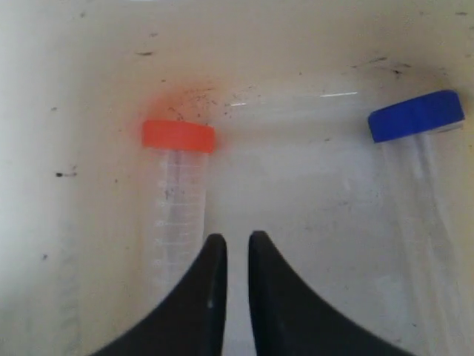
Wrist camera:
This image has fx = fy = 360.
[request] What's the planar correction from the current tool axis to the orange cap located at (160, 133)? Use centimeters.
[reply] left 3.3; up 2.6
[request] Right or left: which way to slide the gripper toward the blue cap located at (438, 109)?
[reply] right
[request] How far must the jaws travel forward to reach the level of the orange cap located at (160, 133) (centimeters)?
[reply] 5.9
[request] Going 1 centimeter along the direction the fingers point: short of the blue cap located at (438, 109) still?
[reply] yes
